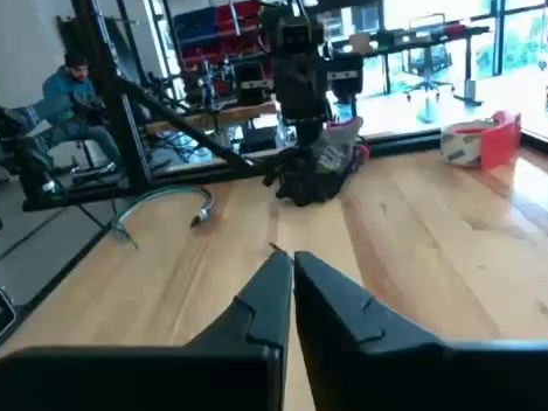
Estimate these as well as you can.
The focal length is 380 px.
> does the camera sit more than 3 meters from pixel column 5, row 91
Write 1 for yes and 0 for no.
1
> Which is further into the scene, pixel column 277, row 30 or pixel column 503, row 22? Answer in a sentence.
Pixel column 503, row 22 lies farther out.
> Estimate depth: pixel column 470, row 238. Answer in a sentence.
The depth is 0.467 meters.
